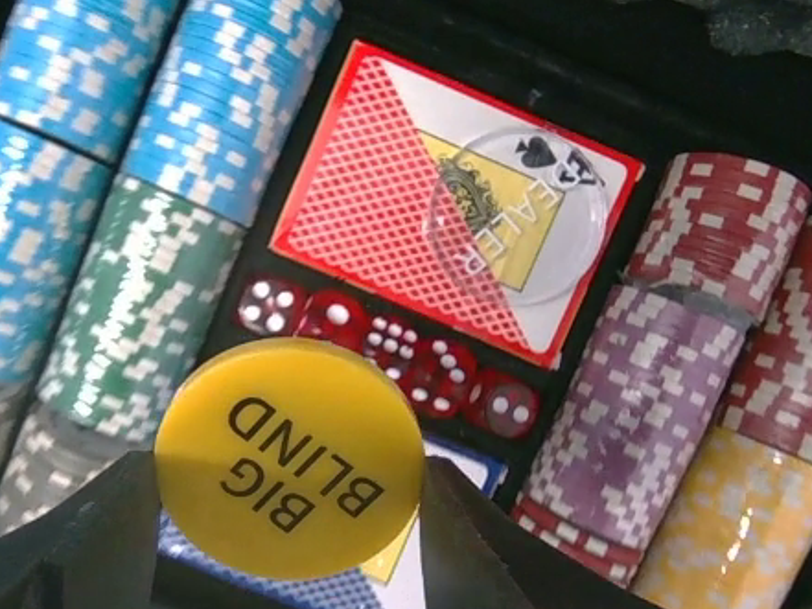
Q: Give the depth of the small translucent red dice near (501,402) relative to the camera.
A: 24 cm
Q: narrower than 9 cm, the yellow button near (290,440)?
A: yes
Q: The red-backed card deck near (452,210): how wide?
A: 9 cm
Q: How far apart, point to point, are the red-backed card deck near (452,210) and the small translucent red dice near (501,402)?
A: 6 cm
